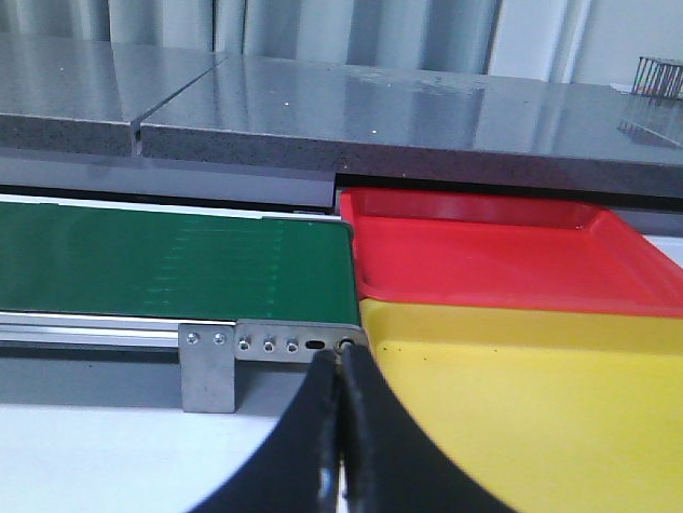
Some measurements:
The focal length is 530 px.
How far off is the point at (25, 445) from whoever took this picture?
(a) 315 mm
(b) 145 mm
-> a
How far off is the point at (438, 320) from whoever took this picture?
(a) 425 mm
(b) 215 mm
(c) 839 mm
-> a
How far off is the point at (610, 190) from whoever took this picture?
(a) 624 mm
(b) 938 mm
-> a
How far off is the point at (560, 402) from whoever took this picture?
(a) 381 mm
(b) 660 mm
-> a
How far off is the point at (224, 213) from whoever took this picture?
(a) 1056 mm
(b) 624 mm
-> b
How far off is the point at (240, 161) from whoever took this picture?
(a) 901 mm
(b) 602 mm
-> b
